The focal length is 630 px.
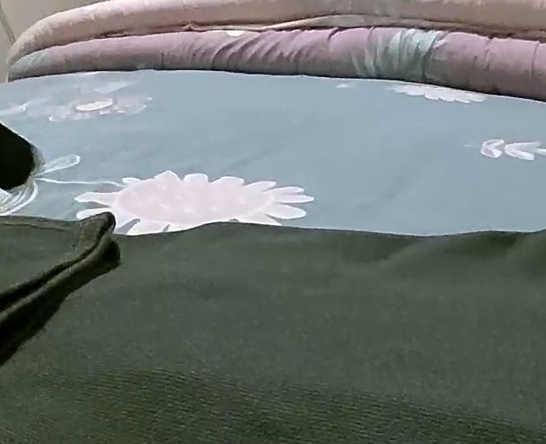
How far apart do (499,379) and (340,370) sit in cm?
4.7

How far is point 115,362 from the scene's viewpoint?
18.4 centimetres

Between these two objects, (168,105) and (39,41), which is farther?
(39,41)

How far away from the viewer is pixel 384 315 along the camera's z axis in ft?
0.681

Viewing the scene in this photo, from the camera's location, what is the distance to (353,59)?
108.4 centimetres

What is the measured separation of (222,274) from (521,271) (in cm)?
11.8

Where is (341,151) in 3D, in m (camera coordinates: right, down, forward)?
(0.054, -0.057, 0.507)

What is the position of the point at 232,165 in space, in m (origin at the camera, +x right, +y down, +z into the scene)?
(-0.031, -0.042, 0.469)

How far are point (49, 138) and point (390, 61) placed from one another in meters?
0.643

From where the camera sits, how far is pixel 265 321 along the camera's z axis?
0.203 m

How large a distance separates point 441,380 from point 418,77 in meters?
0.935

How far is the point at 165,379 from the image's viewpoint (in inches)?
6.88

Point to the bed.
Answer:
(397, 145)

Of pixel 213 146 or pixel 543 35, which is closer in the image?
pixel 213 146

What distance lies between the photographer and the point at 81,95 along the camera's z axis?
929 mm

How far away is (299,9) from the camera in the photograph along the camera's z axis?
45.25 inches

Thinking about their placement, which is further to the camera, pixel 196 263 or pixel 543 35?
pixel 543 35

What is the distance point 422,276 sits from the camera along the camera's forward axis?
238mm
